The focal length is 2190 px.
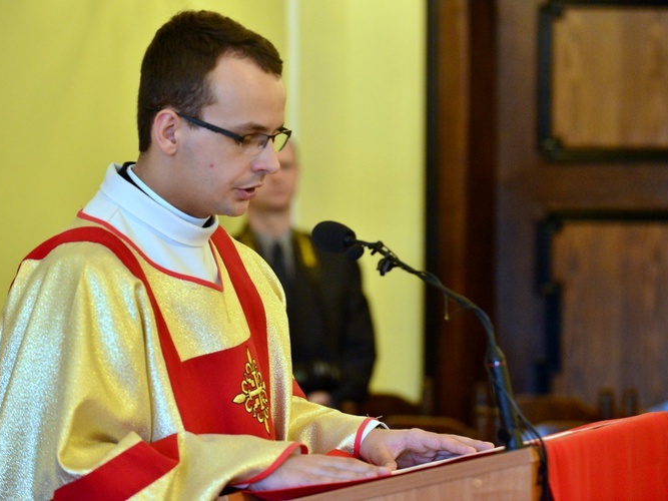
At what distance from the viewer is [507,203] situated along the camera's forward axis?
12998 millimetres

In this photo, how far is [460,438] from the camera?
178 inches

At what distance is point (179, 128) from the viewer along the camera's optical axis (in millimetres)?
4313

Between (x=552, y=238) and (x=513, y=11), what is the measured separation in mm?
1365

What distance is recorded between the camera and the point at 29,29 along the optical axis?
23.8ft

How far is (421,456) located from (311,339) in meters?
4.81

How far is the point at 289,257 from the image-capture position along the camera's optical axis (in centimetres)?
948

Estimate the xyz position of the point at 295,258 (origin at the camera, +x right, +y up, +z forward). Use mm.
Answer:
(-166, -33, 9524)

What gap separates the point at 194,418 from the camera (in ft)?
13.9

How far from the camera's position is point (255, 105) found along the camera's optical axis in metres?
4.30

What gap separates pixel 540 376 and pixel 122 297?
30.0ft

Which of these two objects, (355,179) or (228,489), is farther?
(355,179)

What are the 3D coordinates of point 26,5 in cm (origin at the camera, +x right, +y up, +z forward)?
(-102, 81, 724)

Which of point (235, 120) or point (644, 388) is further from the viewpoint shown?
point (644, 388)

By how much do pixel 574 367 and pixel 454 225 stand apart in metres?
1.23

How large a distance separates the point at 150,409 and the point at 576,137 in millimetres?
8958

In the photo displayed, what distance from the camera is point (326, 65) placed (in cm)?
1255

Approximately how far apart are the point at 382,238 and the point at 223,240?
7.70 m

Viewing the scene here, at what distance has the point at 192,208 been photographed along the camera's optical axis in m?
4.43

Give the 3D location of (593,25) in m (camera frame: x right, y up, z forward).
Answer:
(1.52, 1.31, 12.78)

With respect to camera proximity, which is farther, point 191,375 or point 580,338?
point 580,338
